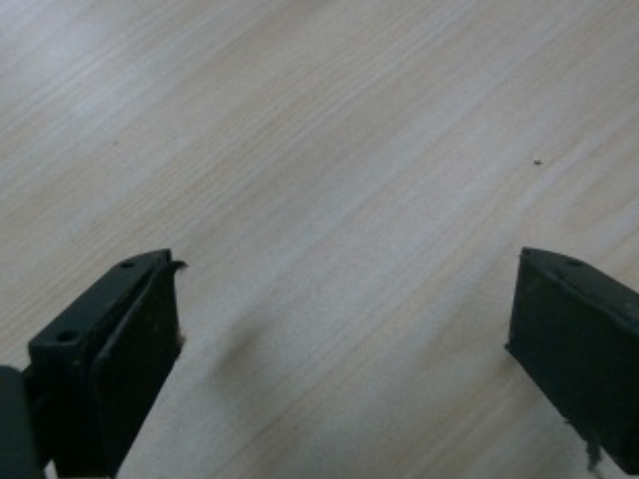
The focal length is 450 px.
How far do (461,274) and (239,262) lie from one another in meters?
0.063

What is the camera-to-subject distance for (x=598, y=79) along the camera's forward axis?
135 mm

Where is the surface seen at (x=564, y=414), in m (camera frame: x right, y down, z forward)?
(0.043, 0.031, 0.079)

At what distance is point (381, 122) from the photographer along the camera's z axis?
0.144 metres

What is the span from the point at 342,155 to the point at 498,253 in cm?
5.5

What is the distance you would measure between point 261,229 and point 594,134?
0.101 metres

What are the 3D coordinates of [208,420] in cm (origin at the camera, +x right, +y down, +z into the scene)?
(-2.9, 4.7, 11.5)

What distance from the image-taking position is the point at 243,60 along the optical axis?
163 mm

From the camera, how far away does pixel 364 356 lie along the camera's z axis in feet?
0.383

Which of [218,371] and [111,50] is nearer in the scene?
[218,371]

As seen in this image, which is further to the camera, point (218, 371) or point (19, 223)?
point (19, 223)

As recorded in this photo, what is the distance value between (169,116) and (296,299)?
84 mm

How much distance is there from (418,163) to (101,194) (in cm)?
10.4

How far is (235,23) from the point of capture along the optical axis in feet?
0.562

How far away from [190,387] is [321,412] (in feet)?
0.119

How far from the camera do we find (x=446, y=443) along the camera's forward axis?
0.350 ft

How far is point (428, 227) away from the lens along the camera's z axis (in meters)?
0.128

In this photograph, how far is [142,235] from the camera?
13.9cm

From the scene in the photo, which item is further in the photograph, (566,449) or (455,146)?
(455,146)

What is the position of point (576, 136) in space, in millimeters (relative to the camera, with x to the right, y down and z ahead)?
(75, -30, 131)

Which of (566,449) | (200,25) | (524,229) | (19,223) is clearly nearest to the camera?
(566,449)

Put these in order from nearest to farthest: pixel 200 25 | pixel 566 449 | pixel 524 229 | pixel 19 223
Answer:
pixel 566 449 < pixel 524 229 < pixel 19 223 < pixel 200 25

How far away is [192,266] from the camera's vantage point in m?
0.133
